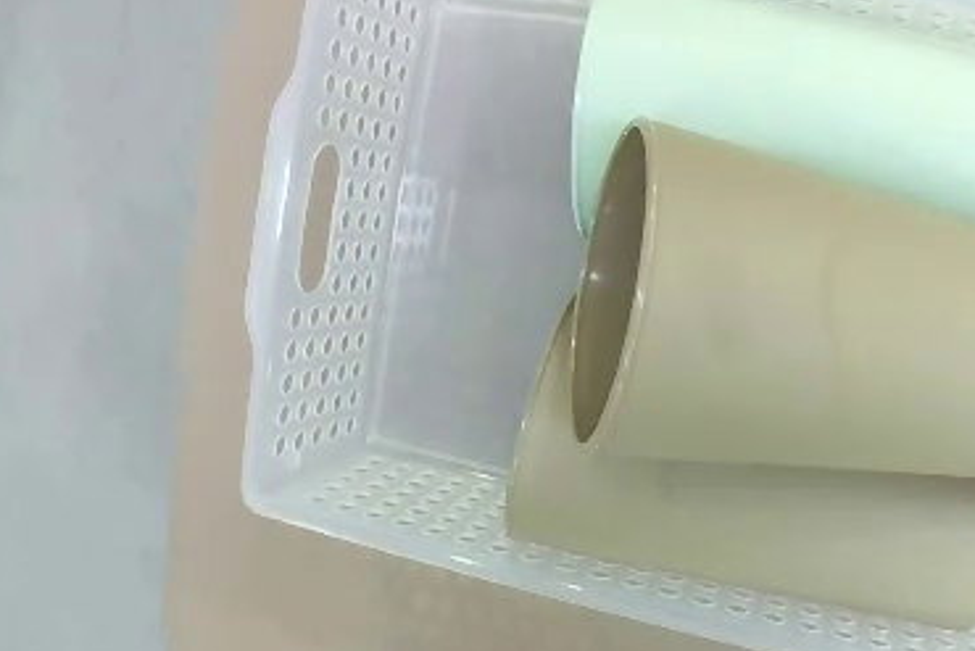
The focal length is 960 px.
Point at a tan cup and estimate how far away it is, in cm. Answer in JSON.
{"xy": [783, 314], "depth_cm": 22.3}
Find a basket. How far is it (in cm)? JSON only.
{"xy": [415, 256], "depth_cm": 37.9}
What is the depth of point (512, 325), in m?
0.37
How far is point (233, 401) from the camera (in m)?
0.41
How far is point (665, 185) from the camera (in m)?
0.22
